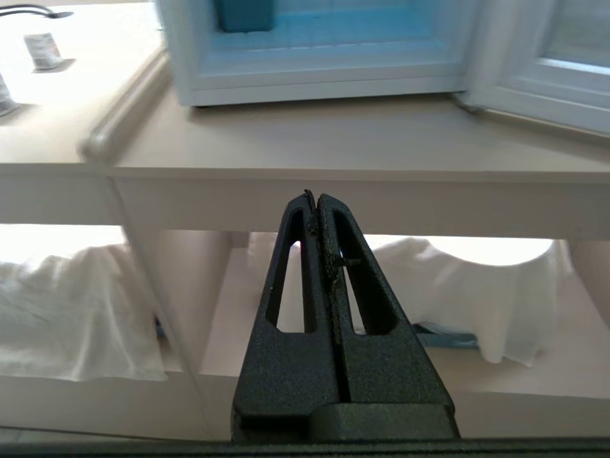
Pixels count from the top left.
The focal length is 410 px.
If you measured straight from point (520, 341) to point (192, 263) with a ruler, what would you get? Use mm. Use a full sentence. Point (520, 341) and point (192, 263) sit about 620 millimeters from each other.
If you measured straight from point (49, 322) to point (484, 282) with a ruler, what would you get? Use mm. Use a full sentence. Point (49, 322) and point (484, 282) sit about 828 millimeters from each other.
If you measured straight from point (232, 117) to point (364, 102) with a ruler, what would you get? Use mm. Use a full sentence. Point (232, 117) and point (364, 102) sit about 171 millimeters from each other.
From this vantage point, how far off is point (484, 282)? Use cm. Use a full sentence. The distance between the lens and point (484, 282) is 69.2 centimeters.
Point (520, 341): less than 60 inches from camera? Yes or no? yes
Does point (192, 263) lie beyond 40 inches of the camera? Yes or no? no
